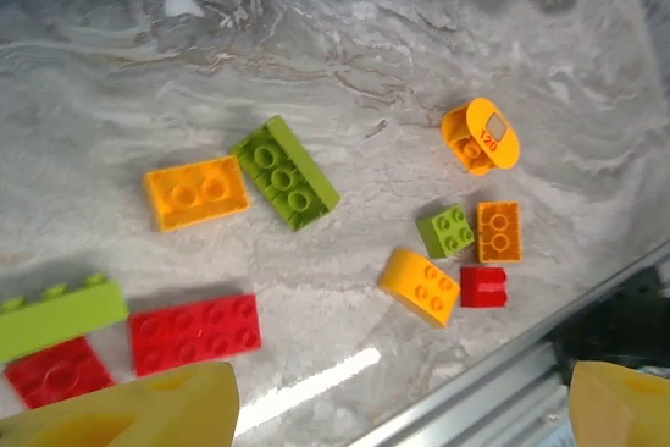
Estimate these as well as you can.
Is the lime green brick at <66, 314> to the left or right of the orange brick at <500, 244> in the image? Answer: left
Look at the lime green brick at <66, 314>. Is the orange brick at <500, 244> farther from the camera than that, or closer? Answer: farther
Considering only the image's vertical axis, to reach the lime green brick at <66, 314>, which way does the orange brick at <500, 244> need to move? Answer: down
